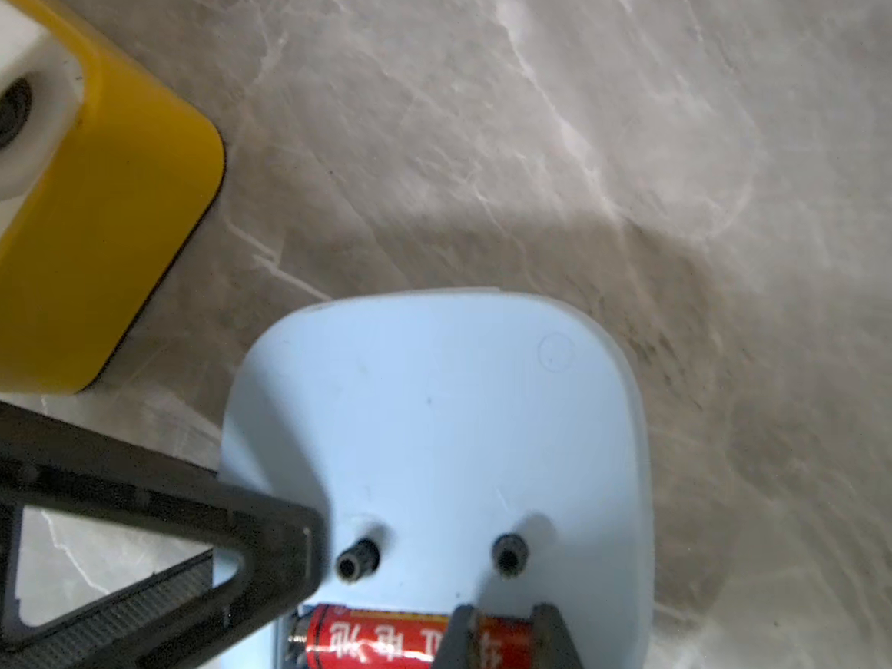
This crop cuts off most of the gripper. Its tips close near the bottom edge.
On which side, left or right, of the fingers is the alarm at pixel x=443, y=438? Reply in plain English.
Left, as far as I can tell.

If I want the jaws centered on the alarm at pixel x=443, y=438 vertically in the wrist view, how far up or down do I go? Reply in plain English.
Around 3 cm up, I think.

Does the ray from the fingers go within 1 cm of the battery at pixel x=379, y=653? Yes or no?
no

